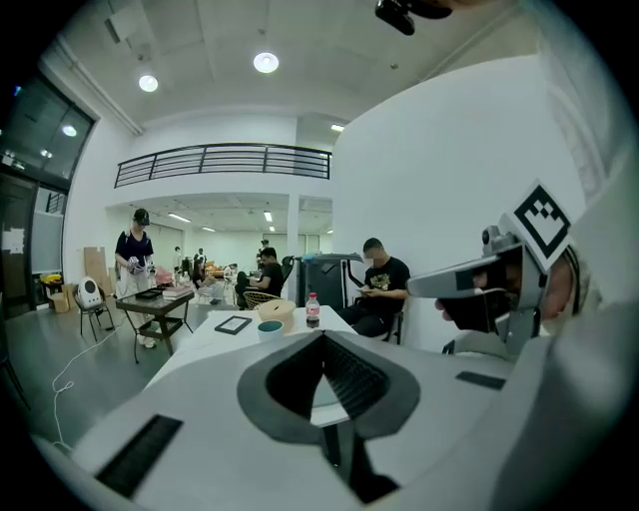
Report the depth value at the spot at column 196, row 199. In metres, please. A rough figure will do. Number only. 3.04
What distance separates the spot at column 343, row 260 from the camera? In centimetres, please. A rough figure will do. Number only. 163
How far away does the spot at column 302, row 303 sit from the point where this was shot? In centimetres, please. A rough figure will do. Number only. 243
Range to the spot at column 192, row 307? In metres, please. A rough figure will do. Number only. 2.50
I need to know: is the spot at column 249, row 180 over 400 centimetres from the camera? no
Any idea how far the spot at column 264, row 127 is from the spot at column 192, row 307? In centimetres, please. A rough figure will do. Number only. 463
